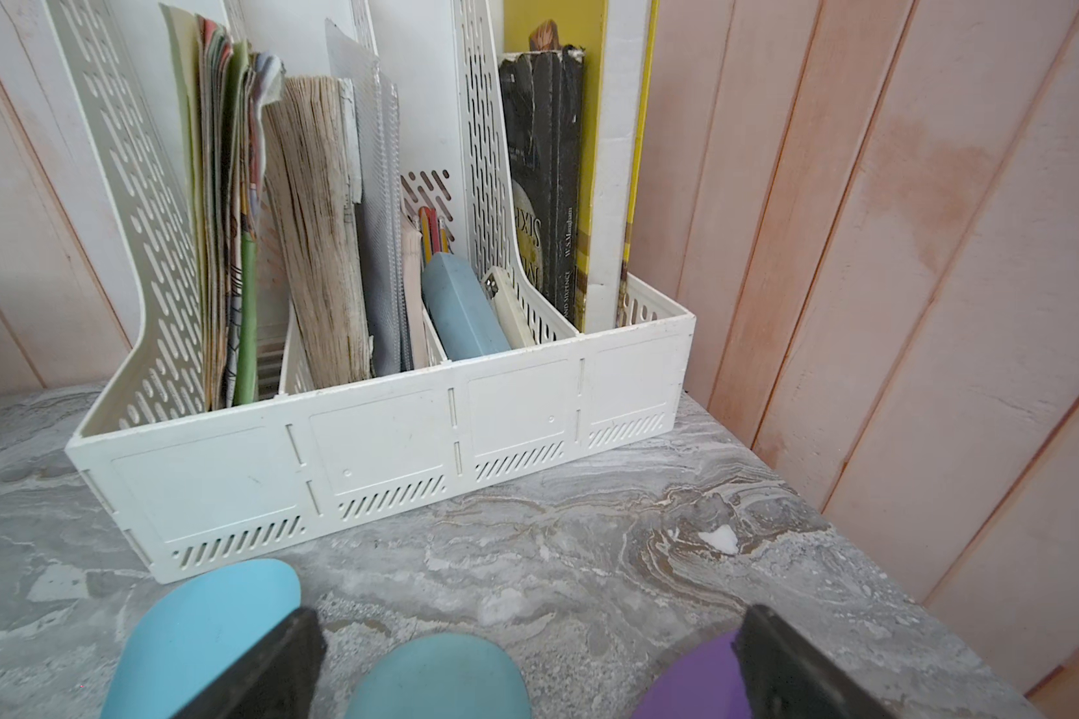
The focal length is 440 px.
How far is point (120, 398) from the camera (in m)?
0.222
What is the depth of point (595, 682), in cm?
19.9
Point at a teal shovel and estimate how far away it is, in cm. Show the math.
Position in the image: (433, 709)
Edges: (348, 706), (531, 706)
Size in the image = 531 - 348 = 183 px
Real size: about 8.0 cm
Depth = focal length * real size / size in the image = 440 * 8.0 / 183 = 19.2 cm
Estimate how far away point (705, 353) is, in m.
0.378
